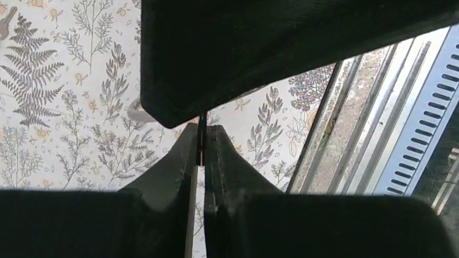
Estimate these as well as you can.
How far is the key at 1,31 laterally from where the fingertips are in inches? Roughly is fine. Reply in plain English.
=> The lateral move that lines the hand up with the key at 1,31 is 11 inches left.
Let me know the depth of the key at 1,31. Measure in inches. Roughly is fine. Reply in plain English.
=> The estimated depth of the key at 1,31 from the camera is 18 inches.
